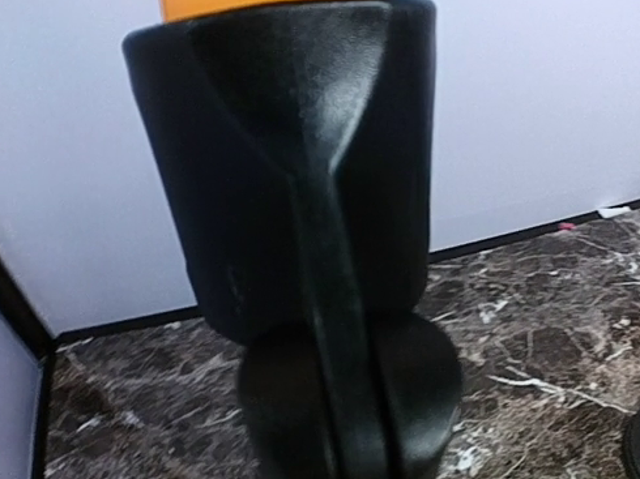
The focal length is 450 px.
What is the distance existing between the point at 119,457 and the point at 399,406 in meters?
0.414

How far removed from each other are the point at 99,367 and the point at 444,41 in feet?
1.634

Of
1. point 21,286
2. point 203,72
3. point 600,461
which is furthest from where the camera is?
point 21,286

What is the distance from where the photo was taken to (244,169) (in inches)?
2.10

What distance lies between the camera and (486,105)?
1.488ft

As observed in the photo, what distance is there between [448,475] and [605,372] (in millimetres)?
207

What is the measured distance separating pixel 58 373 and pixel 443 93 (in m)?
0.522

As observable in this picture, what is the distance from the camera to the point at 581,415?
1.180 ft

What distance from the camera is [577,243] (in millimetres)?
543

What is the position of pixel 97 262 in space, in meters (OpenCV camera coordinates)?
(-0.246, 0.026, 0.454)

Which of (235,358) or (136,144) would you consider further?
(235,358)

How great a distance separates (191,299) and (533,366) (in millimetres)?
390

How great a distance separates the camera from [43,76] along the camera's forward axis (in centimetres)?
32.3

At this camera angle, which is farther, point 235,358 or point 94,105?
point 235,358

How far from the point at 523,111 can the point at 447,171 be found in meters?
0.117

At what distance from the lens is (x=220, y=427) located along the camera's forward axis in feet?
1.275

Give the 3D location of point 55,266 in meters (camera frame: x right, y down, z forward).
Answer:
(-0.296, 0.031, 0.442)

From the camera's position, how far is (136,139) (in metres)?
0.385

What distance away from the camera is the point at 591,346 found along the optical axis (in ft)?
1.373

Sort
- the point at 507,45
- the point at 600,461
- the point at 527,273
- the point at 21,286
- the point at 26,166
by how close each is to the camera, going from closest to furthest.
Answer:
the point at 600,461
the point at 26,166
the point at 507,45
the point at 21,286
the point at 527,273

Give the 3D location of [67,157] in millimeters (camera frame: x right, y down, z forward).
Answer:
(-240, -77, 374)

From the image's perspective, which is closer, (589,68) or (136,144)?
(136,144)

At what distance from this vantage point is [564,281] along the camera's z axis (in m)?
0.494
